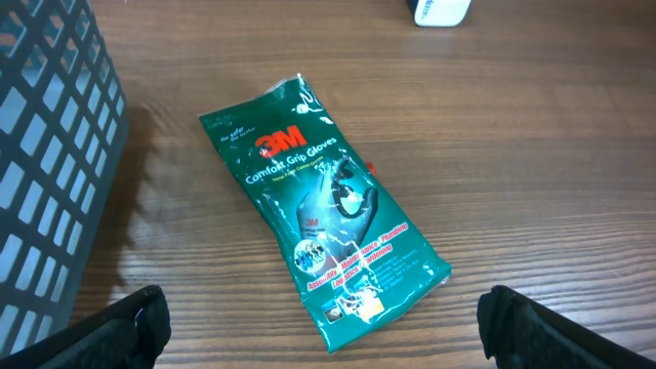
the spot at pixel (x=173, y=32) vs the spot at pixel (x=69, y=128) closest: The spot at pixel (x=69, y=128).
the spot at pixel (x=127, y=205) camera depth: 34 centimetres.
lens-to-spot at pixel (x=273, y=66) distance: 46 centimetres.
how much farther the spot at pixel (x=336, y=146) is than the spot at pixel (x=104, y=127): 8 centimetres.
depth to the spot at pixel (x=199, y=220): 34 centimetres.
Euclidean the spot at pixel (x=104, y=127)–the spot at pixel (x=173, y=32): 24 centimetres.
